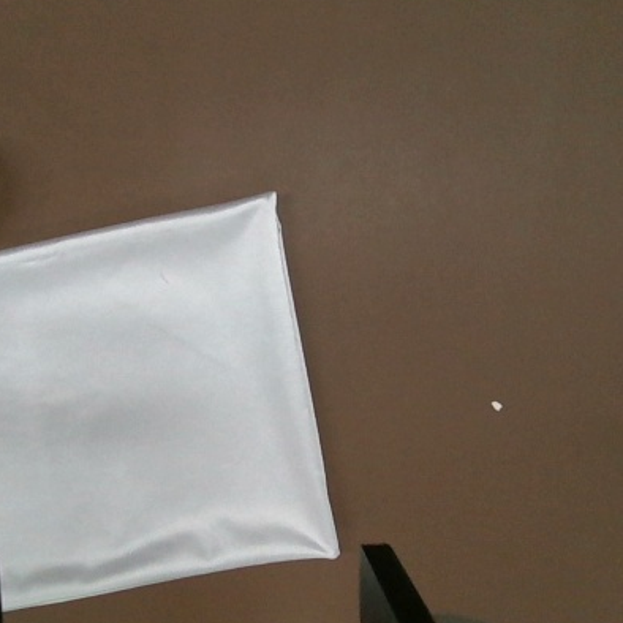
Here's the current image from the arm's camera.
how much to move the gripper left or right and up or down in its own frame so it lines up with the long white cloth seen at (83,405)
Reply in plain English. You'd move 11.7 centimetres left and 5.8 centimetres down.
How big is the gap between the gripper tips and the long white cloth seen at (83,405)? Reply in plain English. Looks like 43.6 centimetres.
